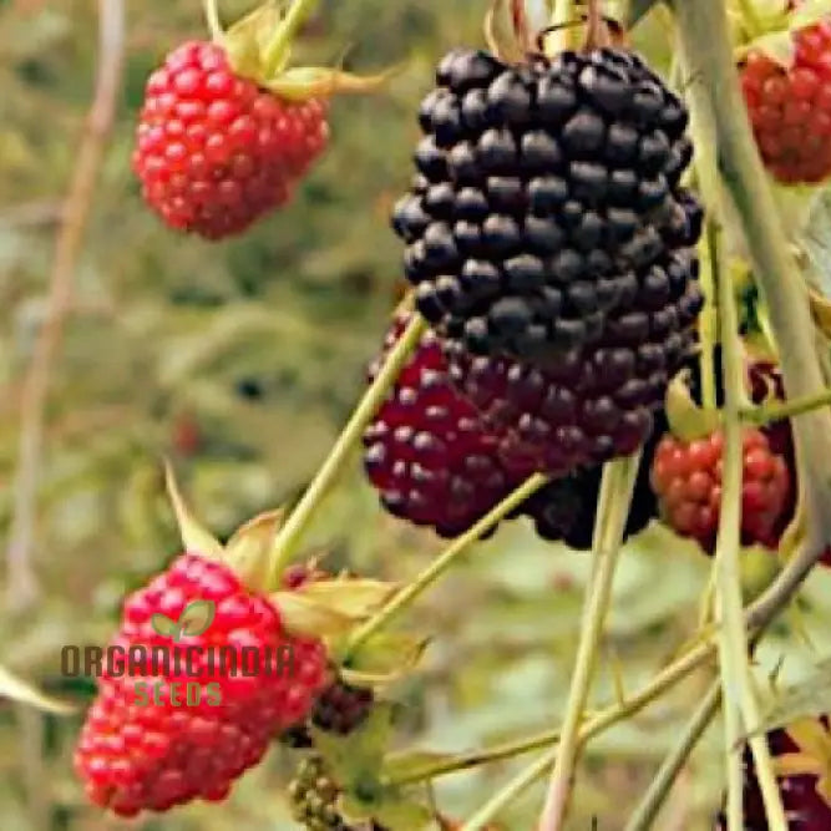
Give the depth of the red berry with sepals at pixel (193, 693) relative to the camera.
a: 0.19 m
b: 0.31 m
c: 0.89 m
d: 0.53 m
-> b
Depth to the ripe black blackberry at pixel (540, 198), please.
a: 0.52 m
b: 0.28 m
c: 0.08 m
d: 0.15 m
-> b
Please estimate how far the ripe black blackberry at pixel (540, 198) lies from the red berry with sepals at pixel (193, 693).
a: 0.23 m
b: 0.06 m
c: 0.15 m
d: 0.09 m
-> b
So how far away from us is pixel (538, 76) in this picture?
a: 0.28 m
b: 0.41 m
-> a
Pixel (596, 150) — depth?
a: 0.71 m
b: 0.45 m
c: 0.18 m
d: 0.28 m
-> d
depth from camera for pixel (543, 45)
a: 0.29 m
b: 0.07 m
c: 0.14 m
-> a
